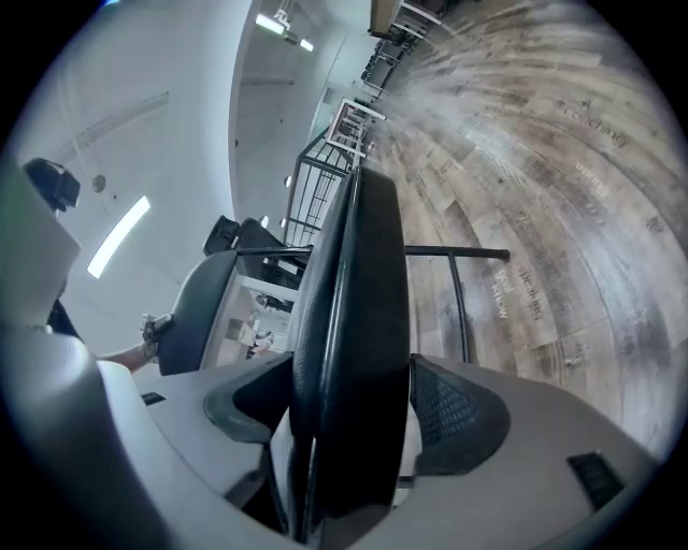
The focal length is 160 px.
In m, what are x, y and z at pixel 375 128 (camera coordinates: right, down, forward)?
(0.506, -2.715, 2.384)

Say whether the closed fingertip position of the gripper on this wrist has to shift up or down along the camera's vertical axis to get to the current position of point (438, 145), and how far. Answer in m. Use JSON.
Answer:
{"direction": "up", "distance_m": 0.719}

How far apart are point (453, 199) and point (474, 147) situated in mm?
235

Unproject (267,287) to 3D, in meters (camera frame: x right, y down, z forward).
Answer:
(-0.413, 0.068, 0.769)

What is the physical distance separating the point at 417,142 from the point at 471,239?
0.891 meters

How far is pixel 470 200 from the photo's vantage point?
17.15 inches

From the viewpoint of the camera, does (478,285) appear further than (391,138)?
No

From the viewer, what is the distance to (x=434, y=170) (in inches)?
25.23

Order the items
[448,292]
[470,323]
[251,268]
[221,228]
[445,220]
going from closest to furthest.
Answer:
[470,323] < [448,292] < [445,220] < [221,228] < [251,268]

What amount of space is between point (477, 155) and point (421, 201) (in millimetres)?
320

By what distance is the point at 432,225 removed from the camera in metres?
0.594

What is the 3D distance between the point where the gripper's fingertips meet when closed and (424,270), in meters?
0.564

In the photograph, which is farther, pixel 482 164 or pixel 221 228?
pixel 221 228

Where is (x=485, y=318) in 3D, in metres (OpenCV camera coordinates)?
(0.339, 0.111, 0.323)

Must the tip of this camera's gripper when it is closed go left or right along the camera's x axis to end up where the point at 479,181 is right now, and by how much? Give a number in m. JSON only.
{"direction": "right", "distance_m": 0.441}

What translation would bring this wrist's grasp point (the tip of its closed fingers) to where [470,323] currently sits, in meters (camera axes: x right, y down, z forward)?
(0.328, 0.079, 0.251)

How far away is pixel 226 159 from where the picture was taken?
6.385 ft

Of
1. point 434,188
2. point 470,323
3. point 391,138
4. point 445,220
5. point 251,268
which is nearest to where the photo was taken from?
point 470,323

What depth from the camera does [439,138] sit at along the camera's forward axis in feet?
2.098

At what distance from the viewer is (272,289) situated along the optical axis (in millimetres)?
775

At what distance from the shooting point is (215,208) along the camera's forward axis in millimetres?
2836

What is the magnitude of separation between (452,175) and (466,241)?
319mm

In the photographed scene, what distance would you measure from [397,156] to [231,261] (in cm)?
137.2

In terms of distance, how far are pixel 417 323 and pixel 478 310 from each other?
0.749 ft

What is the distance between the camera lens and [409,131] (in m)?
1.011

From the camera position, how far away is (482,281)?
0.356 m

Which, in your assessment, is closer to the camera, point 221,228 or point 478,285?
point 478,285
